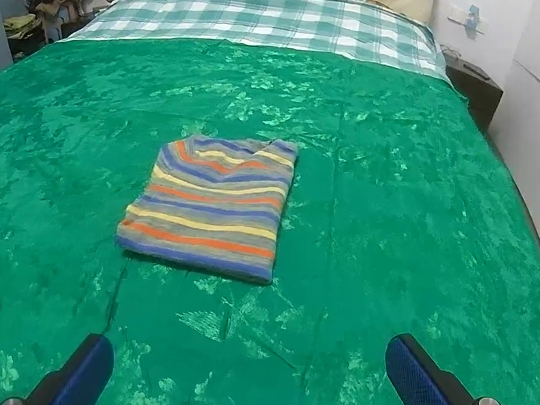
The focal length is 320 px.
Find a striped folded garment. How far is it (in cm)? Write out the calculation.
Pixel: (211, 209)
Edge pixels: (147, 185), (282, 214)
Span in pixels = sqrt((282 - 147)**2 + (214 - 185)**2) = 138 px
Actual span ~ 19.6 cm
Depth = focal length * actual span / span in pixels = 320 * 19.6 / 138 = 45.4 cm
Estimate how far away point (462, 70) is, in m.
1.17
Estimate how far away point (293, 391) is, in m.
0.30
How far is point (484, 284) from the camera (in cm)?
37.0
